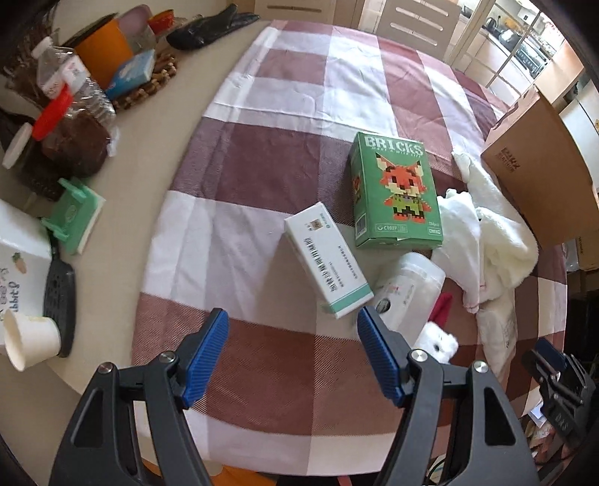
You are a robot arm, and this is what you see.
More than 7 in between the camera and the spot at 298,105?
yep
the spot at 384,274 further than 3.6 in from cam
yep
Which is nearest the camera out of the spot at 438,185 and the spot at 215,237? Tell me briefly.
The spot at 215,237, it seems.
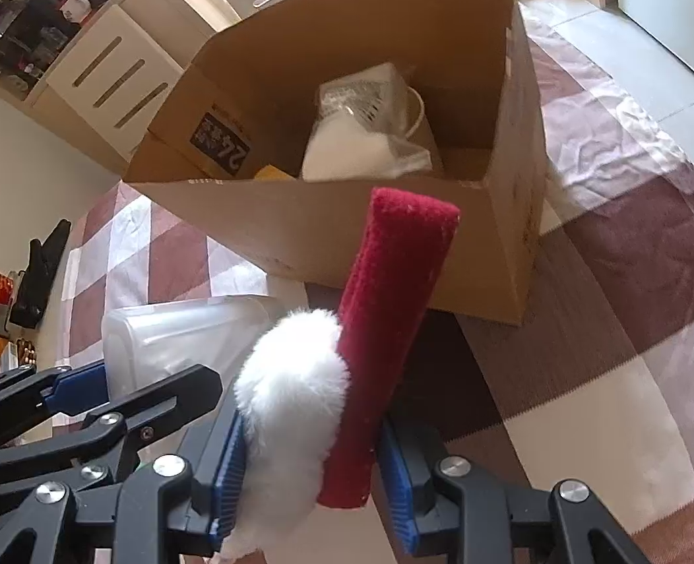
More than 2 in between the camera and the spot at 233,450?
yep
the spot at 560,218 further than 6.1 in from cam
yep
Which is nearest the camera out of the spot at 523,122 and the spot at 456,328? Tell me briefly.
The spot at 523,122, it seems.
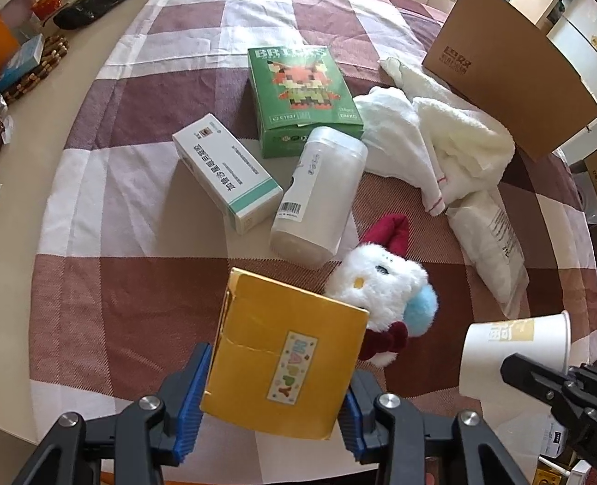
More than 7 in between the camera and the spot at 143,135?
yep
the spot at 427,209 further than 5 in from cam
yep
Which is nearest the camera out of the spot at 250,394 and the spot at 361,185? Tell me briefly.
The spot at 250,394, it seems.
